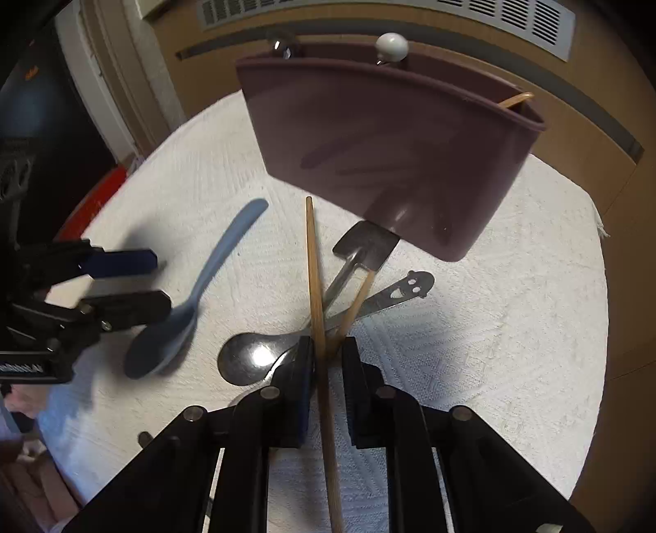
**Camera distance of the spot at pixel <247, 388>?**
approx. 4.8 inches

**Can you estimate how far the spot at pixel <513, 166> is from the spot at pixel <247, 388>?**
approx. 6.6 inches

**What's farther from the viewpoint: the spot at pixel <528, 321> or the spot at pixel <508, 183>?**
the spot at pixel <528, 321>

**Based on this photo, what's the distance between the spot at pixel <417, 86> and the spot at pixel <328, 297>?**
approx. 4.6 inches

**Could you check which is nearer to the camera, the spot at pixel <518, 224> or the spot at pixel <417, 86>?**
the spot at pixel <417, 86>

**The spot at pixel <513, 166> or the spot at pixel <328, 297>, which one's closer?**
the spot at pixel <513, 166>

